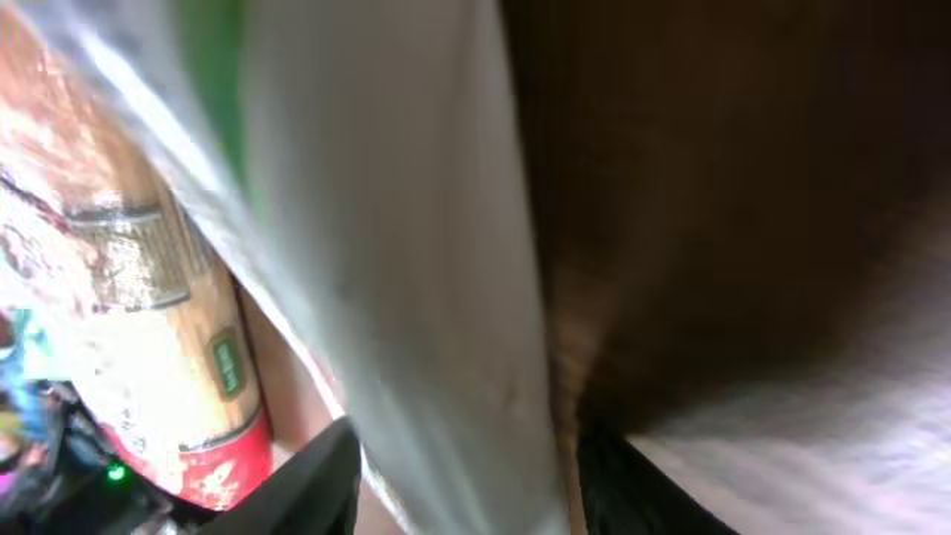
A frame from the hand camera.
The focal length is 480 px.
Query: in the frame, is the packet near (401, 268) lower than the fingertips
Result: No.
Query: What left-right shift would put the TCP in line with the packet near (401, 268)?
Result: Left 11 mm.
